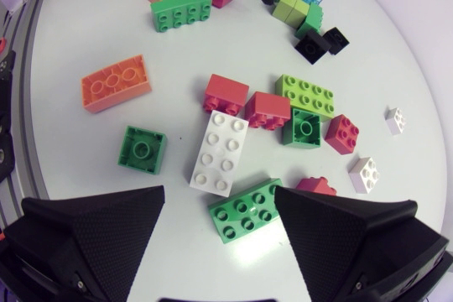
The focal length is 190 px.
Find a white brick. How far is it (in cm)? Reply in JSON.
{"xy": [220, 153], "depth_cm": 14.6}
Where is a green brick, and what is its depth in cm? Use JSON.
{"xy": [246, 209], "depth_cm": 13.9}
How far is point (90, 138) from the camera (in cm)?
14.7
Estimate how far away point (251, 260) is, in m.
0.15
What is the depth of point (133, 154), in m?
0.14
